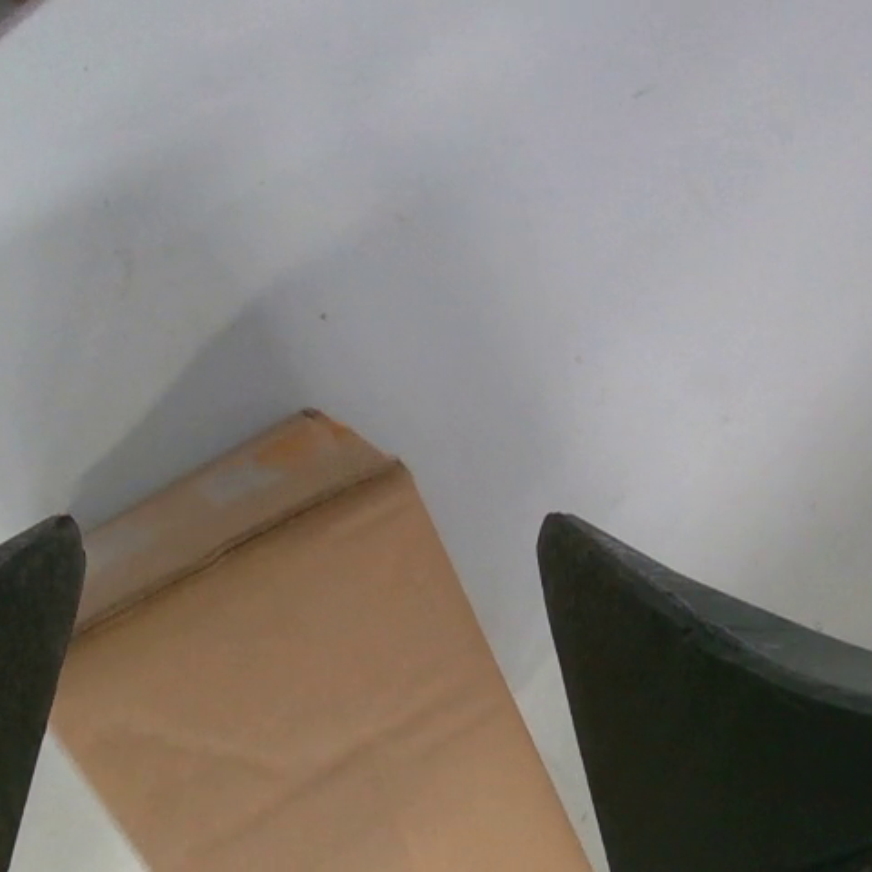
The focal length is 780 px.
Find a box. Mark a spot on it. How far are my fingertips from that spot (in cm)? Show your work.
Where the fingertips would meet: at (308, 531), depth ≈ 14.9 cm
Box: at (291, 727), depth ≈ 22.2 cm
Ahead = object depth - fingertip depth = 22.2 - 14.9 = 7.3 cm
Right of the fingertips ≈ -0.6 cm
Down from the fingertips ≈ 6.5 cm
Straight-line distance = √(ahead² + right² + down²) = √(7.3² + (-0.6)² + 6.5²) = 9.8 cm
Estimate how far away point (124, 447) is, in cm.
29.2
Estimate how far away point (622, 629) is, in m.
0.107
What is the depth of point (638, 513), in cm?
36.0
